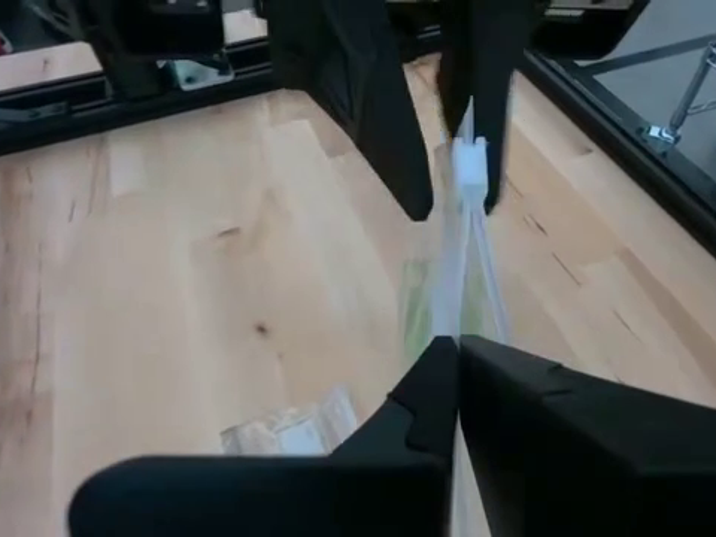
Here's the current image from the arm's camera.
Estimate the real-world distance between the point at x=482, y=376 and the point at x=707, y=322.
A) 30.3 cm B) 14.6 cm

A

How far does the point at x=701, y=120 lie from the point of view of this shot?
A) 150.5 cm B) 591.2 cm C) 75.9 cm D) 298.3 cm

A

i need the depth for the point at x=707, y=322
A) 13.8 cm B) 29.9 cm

B

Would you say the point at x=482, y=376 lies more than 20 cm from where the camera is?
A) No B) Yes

A

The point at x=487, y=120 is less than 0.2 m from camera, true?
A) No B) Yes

B

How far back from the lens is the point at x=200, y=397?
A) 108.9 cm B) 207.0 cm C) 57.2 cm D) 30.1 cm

D

